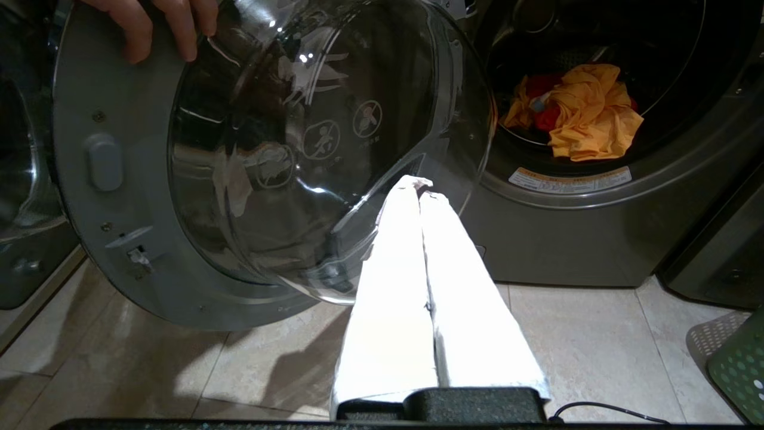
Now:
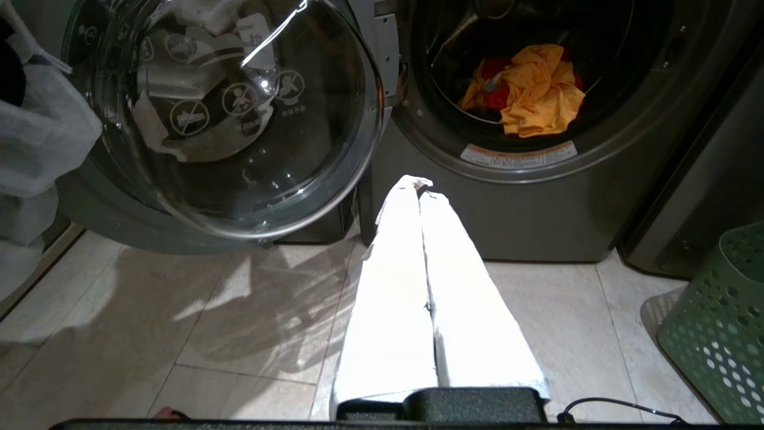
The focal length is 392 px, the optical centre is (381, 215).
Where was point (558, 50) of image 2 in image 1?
[615, 71]
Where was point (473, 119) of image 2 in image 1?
[521, 140]
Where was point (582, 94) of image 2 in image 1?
[641, 118]
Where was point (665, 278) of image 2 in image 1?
[708, 305]
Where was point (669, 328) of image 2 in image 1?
[724, 362]
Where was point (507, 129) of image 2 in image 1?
[557, 151]
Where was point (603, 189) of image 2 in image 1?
[656, 215]
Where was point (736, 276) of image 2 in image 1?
out of view
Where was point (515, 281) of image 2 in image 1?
[555, 306]
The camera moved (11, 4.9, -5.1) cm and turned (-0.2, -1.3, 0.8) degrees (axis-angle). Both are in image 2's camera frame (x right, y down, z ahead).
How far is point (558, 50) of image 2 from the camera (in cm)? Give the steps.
Same point in image 1: (615, 71)
Lens distortion: small
Corrected for the turn = (615, 71) rotated by (0.2, 1.3, -0.8) degrees = (625, 64)
Parallax in x = 625 - 558 = 67 px
Pixels from centre = 625 - 381 = 244 px
Depth = (focal length · move right - pixels from centre · move ahead) / parallax = (392 · 11 - 244 · (-5.1)) / 67 = (4312 - (-1244.4)) / 67 = 5556.4 / 67 = 82.9 cm
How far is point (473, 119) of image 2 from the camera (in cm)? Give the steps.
Same point in image 1: (521, 140)
Lens distortion: small
Corrected for the turn = (521, 140) rotated by (0.2, 1.3, -0.8) degrees = (530, 136)
Parallax in x = 530 - 473 = 57 px
Pixels from centre = 530 - 381 = 149 px
Depth = (focal length · move right - pixels from centre · move ahead) / parallax = (392 · 11 - 149 · (-5.1)) / 57 = (4312 - (-759.9)) / 57 = 5071.9 / 57 = 89.0 cm
